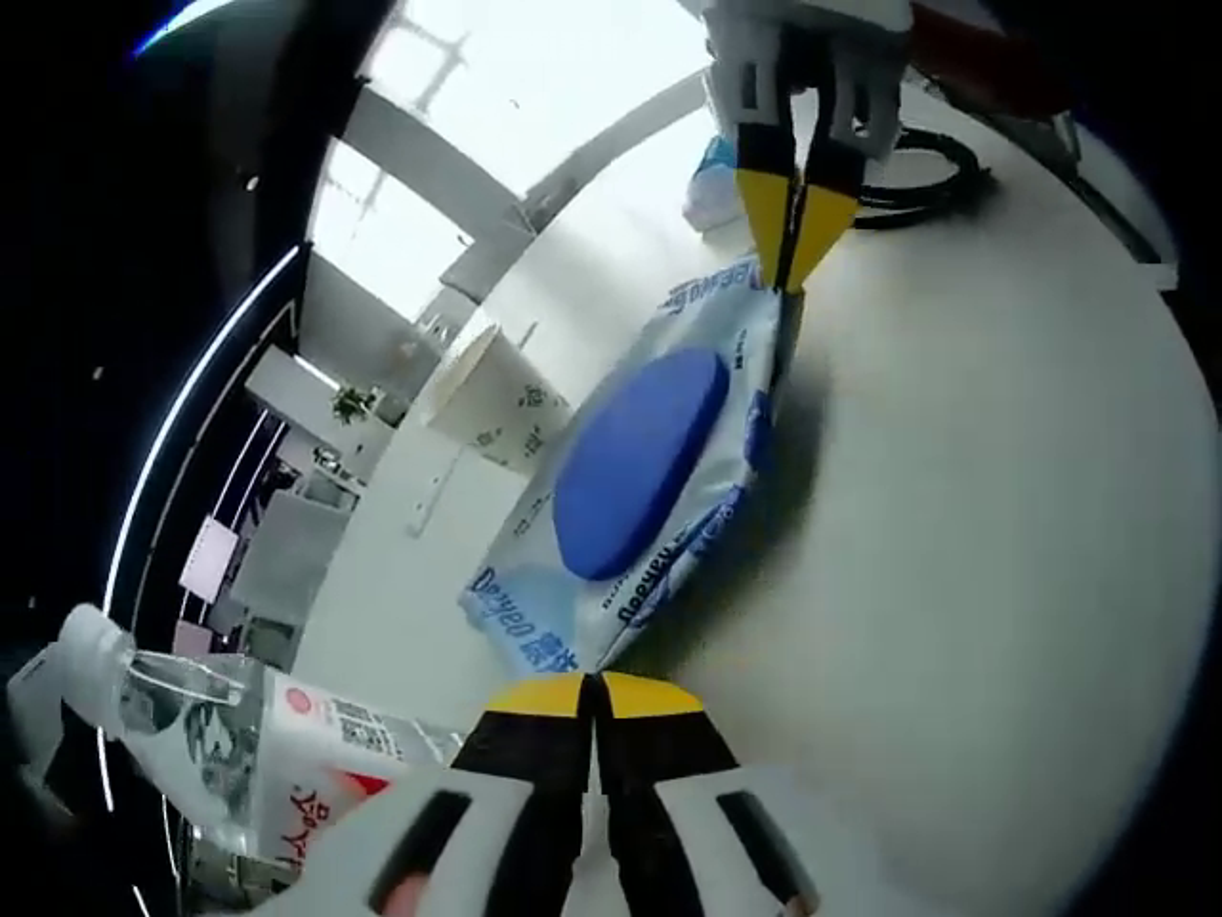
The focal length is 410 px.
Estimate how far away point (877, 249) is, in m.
0.150
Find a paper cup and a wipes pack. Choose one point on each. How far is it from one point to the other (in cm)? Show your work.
Paper cup: pixel (485, 400), depth ≈ 19.7 cm
Wipes pack: pixel (646, 476), depth ≈ 14.8 cm
Difference across the image ≈ 8.6 cm
Depth difference = 19.7 - 14.8 = 4.9 cm
Distance = √(difference across the image² + depth difference²) = √(8.6² + 4.9²) = 9.9 cm
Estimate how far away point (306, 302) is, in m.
3.949
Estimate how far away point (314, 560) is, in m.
1.070
